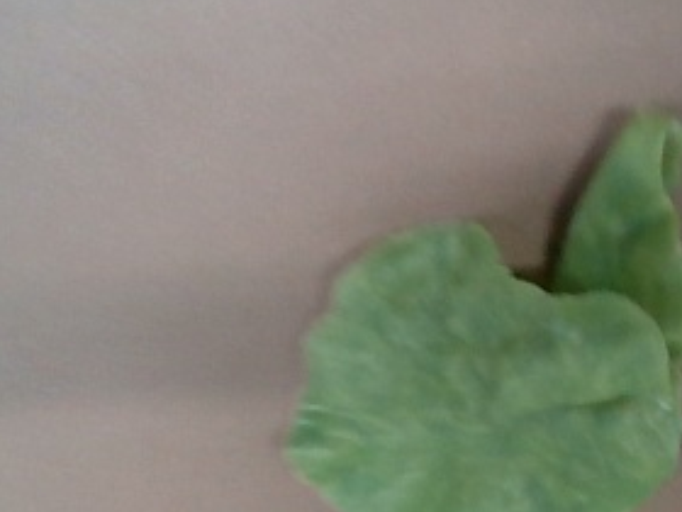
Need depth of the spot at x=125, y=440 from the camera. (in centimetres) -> It's roughly 25.9 centimetres from the lens.
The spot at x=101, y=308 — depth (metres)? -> Depth: 0.241 metres.
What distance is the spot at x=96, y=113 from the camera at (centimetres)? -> About 21.8 centimetres from the camera.
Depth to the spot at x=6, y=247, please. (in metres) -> Around 0.237 metres.
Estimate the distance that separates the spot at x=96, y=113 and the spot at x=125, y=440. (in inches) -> Roughly 3.6 inches.
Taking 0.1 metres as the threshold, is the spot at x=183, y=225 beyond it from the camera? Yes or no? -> Yes.
